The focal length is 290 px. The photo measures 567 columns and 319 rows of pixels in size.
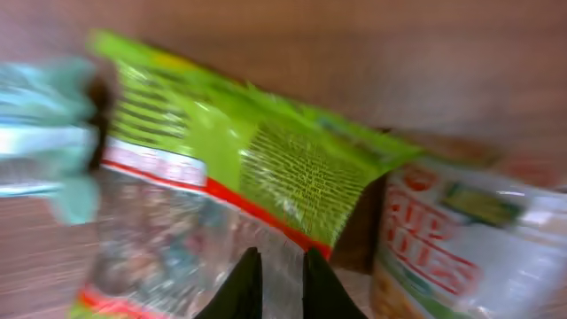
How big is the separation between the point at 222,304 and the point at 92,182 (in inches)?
4.75

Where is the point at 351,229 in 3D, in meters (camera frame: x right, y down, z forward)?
(0.043, 0.044, 0.184)

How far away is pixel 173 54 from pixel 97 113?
4.7cm

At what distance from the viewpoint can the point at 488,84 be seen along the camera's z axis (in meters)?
0.18

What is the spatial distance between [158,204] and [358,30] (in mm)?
143

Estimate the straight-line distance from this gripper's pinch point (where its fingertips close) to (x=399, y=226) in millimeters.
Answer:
77

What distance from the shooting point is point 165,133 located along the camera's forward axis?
140mm

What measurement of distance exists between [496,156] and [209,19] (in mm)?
201

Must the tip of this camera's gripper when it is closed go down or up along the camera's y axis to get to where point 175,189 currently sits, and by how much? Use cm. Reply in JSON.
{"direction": "up", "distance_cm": 1.9}

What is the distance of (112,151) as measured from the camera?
0.465ft

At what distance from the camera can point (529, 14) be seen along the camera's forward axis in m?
0.18

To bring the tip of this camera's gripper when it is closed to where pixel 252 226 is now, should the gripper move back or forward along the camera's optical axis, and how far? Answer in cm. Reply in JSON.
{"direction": "forward", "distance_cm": 5.8}

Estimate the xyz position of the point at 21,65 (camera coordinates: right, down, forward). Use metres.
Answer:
(-0.119, -0.043, 0.129)

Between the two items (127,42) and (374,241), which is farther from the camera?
(374,241)

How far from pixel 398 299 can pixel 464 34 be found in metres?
0.16

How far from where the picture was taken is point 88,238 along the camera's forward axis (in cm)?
15.1

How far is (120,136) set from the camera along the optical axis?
140 millimetres

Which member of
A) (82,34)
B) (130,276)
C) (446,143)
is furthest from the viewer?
(446,143)

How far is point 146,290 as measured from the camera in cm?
15.8

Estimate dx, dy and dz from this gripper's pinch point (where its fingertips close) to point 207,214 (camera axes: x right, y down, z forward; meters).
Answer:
(-0.040, -0.005, 0.058)

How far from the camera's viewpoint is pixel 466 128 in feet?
0.61

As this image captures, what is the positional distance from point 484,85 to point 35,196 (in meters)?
0.26

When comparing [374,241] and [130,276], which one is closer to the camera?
[130,276]

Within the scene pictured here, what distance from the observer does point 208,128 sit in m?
0.14

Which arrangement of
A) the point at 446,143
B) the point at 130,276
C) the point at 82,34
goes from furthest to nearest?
the point at 446,143 > the point at 130,276 > the point at 82,34

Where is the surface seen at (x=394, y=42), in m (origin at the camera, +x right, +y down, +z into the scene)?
(0.063, -0.067, 0.163)
